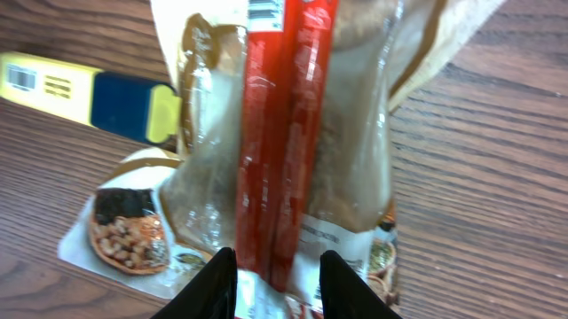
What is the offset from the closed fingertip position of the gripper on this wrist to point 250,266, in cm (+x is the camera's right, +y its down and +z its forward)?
(-1.0, 0.2, 0.3)

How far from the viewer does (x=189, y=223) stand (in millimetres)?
113

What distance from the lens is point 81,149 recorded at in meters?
0.156

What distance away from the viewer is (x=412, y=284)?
133mm

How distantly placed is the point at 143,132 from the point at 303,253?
7.4 cm

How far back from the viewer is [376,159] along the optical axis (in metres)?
0.099

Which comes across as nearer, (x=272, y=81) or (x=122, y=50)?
(x=272, y=81)

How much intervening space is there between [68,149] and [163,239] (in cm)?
8.9

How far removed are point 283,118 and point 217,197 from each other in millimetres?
41

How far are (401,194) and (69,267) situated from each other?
188 mm

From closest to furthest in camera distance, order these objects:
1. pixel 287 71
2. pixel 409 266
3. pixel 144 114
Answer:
pixel 287 71
pixel 144 114
pixel 409 266

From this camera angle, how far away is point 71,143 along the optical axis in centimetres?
15.6

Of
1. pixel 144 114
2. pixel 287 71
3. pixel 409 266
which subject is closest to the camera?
pixel 287 71

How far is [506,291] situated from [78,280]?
0.729 ft

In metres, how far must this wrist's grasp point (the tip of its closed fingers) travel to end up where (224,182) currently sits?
0.035

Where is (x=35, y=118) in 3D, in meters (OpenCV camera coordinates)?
(-0.137, -0.022, 0.159)

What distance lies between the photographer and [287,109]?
0.088m

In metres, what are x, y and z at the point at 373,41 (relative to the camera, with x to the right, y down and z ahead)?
(0.030, -0.039, 0.095)

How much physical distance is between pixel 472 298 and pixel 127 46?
0.204 metres

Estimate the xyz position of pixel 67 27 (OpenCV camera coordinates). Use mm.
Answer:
(-112, -69, 149)

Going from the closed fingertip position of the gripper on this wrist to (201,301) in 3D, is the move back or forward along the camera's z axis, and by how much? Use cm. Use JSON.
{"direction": "back", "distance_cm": 3.4}

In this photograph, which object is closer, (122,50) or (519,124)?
(519,124)

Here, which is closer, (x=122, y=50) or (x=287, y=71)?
(x=287, y=71)

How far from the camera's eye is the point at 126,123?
0.110 m

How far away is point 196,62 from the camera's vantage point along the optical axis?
11.3 centimetres

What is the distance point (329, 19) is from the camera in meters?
0.083

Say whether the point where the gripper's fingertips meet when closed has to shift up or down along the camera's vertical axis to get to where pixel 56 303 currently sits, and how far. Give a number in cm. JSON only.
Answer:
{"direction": "down", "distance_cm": 5.3}
